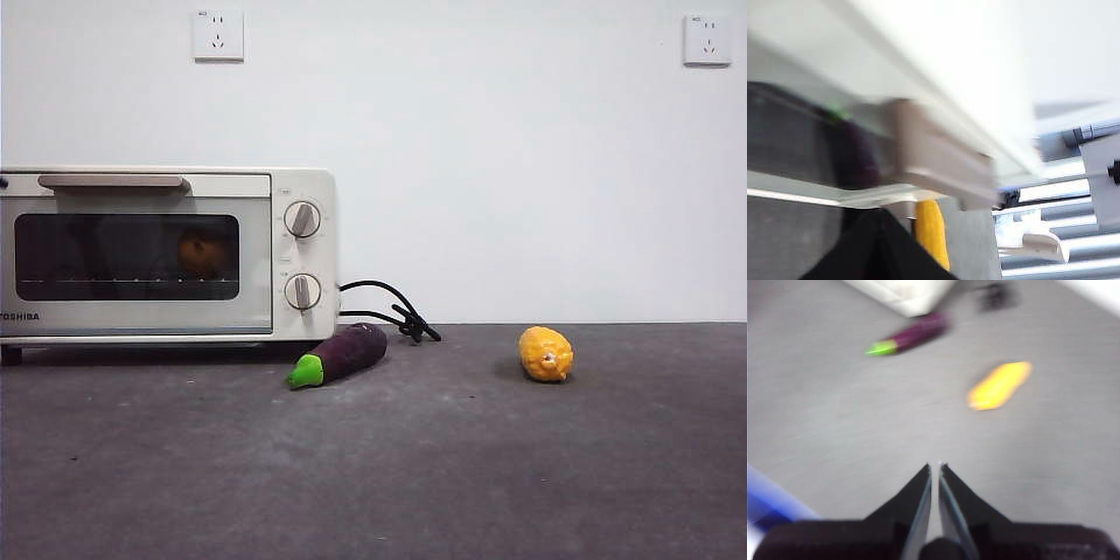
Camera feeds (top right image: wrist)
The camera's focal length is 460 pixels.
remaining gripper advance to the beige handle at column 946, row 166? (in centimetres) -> roughly 5.9cm
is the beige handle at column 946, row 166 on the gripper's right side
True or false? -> true
